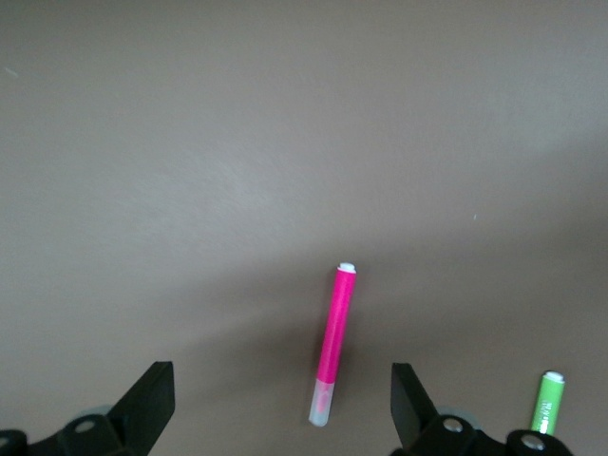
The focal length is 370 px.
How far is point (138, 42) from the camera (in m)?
0.29
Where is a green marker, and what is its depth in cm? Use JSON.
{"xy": [544, 404], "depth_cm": 32.1}
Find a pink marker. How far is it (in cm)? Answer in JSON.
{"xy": [334, 338], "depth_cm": 29.6}
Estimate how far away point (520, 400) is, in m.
0.33
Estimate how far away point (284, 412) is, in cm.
30.3
